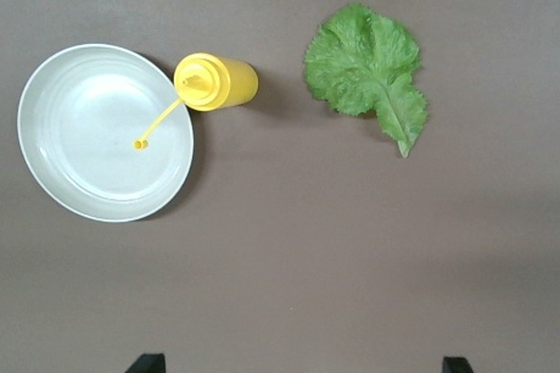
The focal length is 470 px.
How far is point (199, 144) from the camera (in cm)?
54.7
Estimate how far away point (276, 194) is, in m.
0.557
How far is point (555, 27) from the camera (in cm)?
50.7
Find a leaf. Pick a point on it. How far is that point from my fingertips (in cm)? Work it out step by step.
Where the fingertips would meet: at (308, 367), depth ≈ 16.4 cm
Leaf: at (362, 59), depth ≈ 50.9 cm
Forward = object depth - fingertip depth = 50.9 - 16.4 = 34.5 cm
Right of the fingertips ≈ 3.6 cm
Down from the fingertips ≈ -20.7 cm
Distance = sqrt(forward^2 + right^2 + down^2) = sqrt(34.5^2 + 3.6^2 + (-20.7)^2) = 40.4 cm
